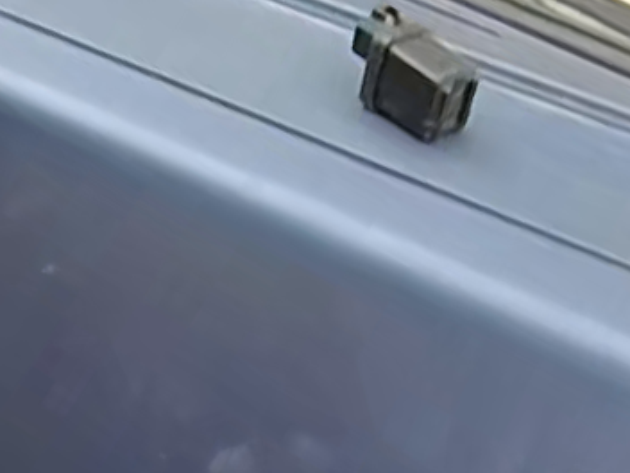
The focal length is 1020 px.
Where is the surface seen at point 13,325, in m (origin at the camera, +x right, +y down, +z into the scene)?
(-0.103, 0.030, 0.360)

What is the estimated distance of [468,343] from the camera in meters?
0.293

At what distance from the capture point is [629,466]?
277 mm

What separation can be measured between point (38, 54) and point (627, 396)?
227mm

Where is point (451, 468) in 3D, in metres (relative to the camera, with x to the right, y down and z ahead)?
(0.040, 0.067, 0.298)

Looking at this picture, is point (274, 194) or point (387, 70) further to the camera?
point (387, 70)

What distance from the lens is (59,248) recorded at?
349 mm

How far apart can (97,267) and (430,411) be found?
0.123m

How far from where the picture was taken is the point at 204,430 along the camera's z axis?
0.334m

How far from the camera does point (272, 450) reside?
0.324 meters

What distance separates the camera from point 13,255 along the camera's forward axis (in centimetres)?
35.6

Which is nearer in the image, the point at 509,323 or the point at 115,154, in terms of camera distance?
the point at 509,323

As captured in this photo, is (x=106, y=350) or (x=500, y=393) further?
(x=106, y=350)

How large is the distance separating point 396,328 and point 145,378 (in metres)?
0.091

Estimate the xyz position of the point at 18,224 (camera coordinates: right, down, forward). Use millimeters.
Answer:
(-100, -4, 355)

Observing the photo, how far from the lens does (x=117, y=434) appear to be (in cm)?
35.6

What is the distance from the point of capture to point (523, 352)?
0.289 meters

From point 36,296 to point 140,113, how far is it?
72 mm

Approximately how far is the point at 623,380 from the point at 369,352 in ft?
0.237

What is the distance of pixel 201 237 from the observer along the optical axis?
1.063 feet

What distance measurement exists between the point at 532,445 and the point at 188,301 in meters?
0.114
